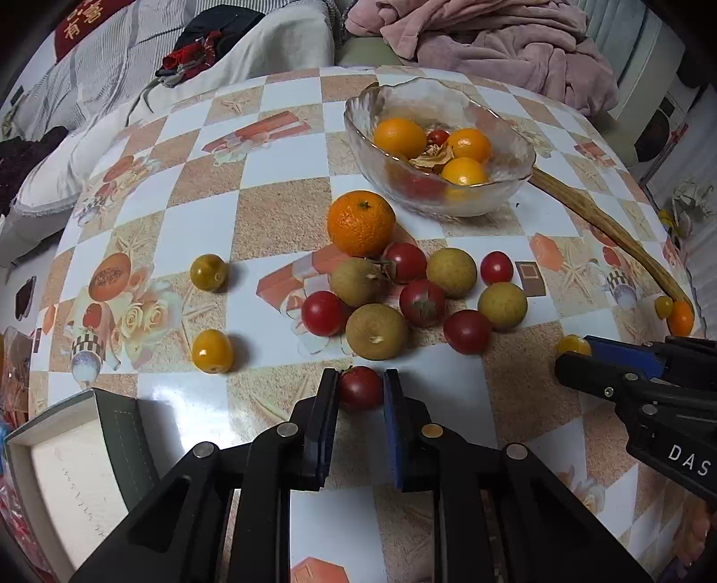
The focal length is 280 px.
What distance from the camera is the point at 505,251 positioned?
0.161 metres

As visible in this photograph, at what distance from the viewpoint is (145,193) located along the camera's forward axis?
17.8 cm

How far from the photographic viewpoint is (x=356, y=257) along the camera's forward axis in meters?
0.133

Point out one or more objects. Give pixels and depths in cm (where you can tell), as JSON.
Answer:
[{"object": "mandarin", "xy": [361, 223], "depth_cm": 13.1}, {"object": "red cherry tomato", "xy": [360, 388], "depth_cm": 11.1}, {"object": "glass bowl", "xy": [502, 193]}, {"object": "open grey box", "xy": [119, 442]}]

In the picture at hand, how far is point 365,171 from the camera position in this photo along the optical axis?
151 mm

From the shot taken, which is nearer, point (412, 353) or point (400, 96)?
point (412, 353)

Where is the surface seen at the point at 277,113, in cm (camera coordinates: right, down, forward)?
(-8.4, -19.2, 21.7)

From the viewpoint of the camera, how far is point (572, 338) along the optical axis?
0.388ft

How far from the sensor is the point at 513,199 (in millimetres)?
181

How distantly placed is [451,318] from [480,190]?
6.8cm

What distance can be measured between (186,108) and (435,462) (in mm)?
410

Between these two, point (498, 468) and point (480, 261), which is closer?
point (498, 468)

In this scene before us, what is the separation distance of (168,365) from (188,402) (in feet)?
0.083

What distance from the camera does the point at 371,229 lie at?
133 mm

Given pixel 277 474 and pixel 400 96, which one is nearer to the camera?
pixel 277 474

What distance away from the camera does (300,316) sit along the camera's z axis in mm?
141

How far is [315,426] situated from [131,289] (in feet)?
0.547

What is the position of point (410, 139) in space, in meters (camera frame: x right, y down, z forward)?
(0.033, -0.112, 0.160)
